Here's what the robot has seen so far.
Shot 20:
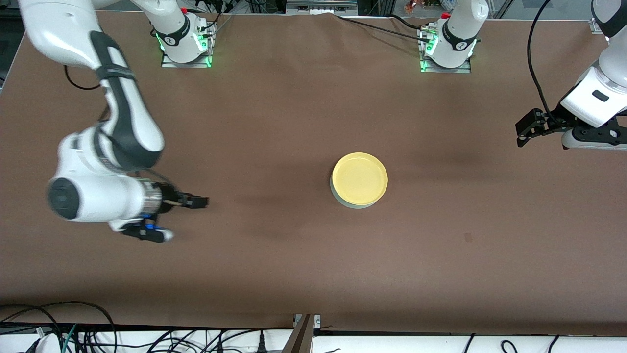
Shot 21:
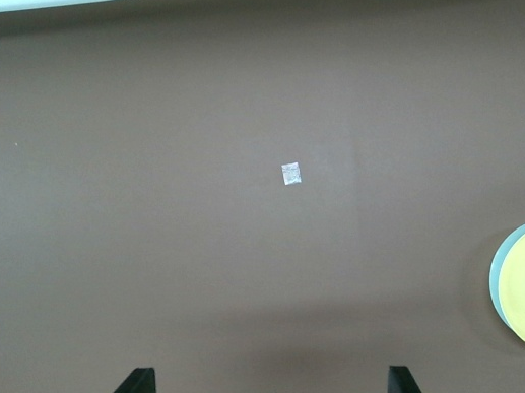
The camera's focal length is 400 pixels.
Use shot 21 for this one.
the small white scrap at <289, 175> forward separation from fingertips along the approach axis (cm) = 41.1
